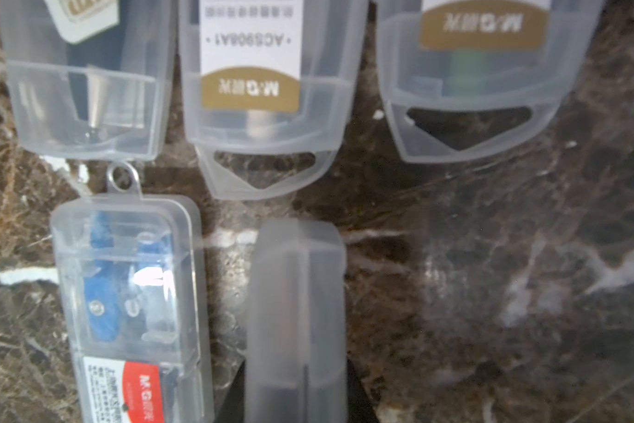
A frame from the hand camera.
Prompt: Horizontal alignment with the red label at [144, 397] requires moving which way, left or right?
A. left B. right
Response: A

